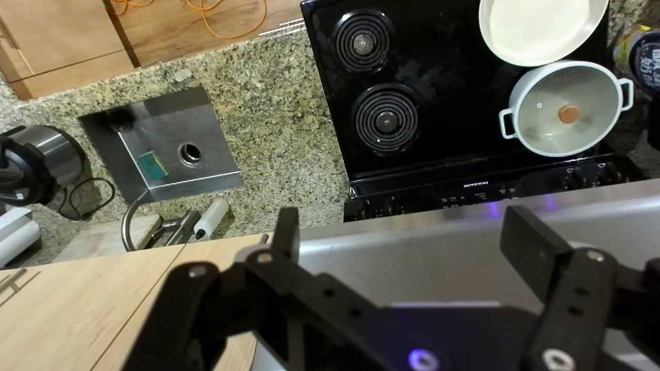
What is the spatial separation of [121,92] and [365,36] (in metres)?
0.819

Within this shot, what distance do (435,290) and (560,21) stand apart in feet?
2.941

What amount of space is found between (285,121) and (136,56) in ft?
4.314

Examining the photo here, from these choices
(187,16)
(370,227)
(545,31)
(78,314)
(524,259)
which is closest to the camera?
(524,259)

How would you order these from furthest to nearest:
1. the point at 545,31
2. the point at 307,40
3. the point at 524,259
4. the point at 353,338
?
the point at 307,40 > the point at 545,31 > the point at 524,259 > the point at 353,338

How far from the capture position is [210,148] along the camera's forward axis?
4.886 ft

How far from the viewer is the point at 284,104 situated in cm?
121.2

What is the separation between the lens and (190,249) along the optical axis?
75.4cm

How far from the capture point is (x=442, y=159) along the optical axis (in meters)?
1.176

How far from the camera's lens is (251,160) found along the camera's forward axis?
1325 millimetres

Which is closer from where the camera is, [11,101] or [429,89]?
[429,89]

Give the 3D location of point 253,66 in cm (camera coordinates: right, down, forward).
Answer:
(-24.3, -37.0, 116.5)

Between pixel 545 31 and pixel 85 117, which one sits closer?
pixel 545 31

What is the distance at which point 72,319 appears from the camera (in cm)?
64.3

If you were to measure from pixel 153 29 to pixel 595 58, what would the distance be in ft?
6.405

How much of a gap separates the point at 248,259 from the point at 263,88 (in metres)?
1.147

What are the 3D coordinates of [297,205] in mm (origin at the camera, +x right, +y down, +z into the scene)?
(-127, 72, 1388)

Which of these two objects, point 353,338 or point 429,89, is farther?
point 429,89

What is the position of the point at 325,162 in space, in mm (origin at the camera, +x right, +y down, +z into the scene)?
(-23, -83, 1293)

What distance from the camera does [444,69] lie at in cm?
105.5

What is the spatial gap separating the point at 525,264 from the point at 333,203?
122.3cm

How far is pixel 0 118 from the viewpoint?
52.37 inches

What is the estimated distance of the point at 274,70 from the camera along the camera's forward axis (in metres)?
1.162
